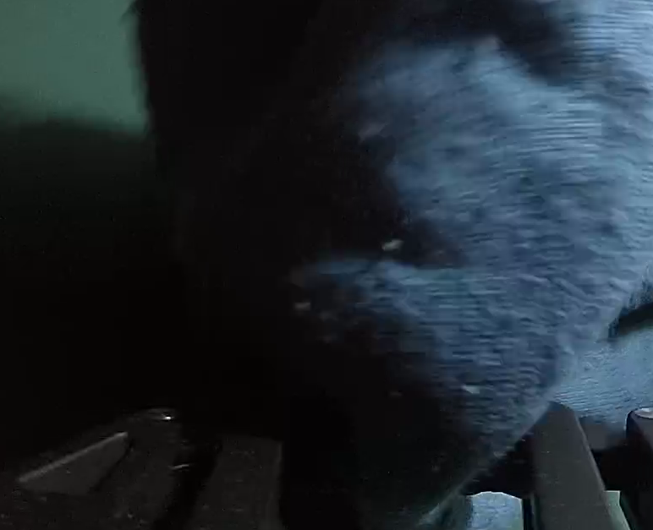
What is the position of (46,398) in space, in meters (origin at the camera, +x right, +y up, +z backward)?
(-0.094, -0.045, -0.191)

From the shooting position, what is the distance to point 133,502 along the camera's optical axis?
70 mm

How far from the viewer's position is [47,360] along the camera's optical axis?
0.20m

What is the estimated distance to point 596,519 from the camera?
0.201 feet

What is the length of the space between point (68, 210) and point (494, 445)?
0.22 m

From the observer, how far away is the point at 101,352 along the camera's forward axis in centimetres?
21.0

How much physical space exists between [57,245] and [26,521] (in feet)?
0.64

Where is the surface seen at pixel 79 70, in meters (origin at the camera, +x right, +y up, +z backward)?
(-0.141, 0.105, -0.321)

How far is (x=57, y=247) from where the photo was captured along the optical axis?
0.24 meters

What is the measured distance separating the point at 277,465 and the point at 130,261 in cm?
18.1

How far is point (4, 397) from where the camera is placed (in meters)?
0.19

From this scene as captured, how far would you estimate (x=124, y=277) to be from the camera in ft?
0.78

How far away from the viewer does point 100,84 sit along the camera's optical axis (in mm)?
318

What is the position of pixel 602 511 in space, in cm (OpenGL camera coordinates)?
(3.0, -2.9, -6.2)

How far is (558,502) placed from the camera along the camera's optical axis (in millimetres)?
66
